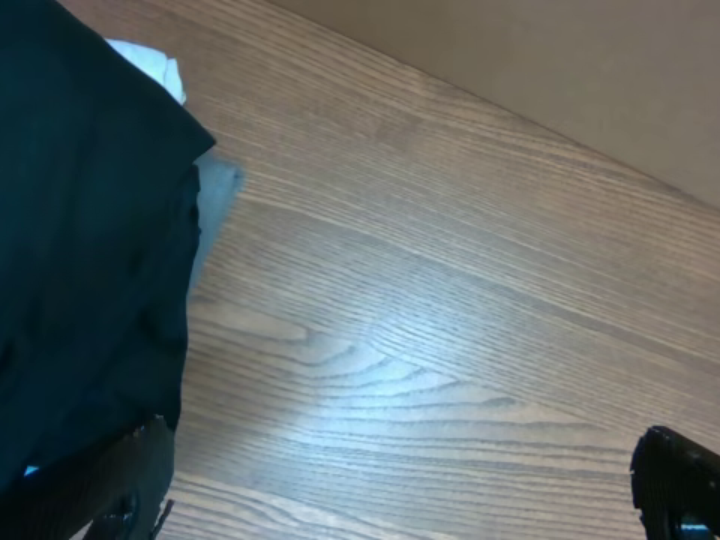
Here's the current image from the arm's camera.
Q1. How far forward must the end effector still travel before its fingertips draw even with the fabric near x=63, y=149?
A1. 144 millimeters ahead.

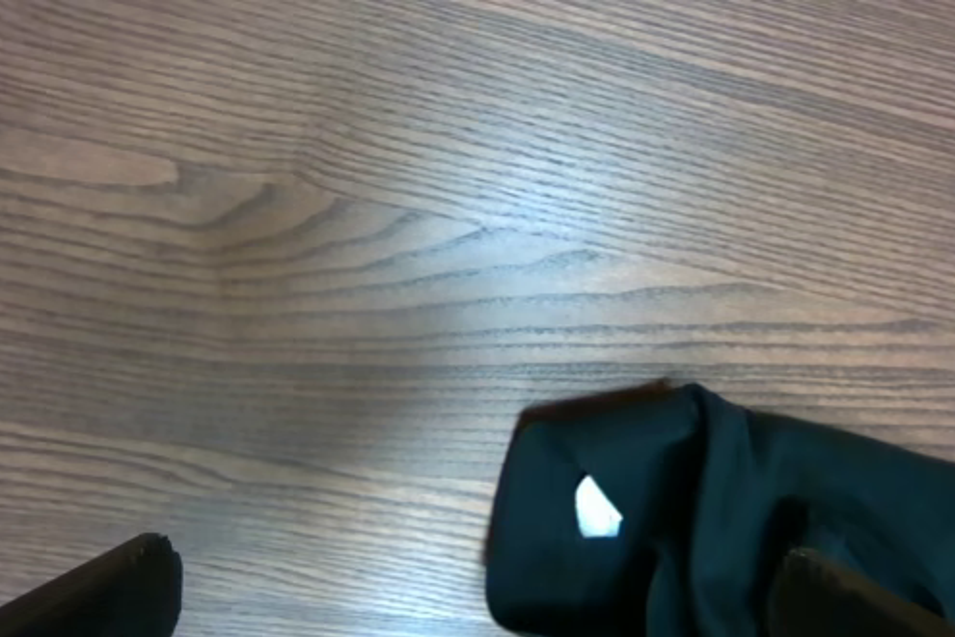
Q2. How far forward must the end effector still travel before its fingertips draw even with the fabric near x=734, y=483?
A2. 183 millimeters ahead.

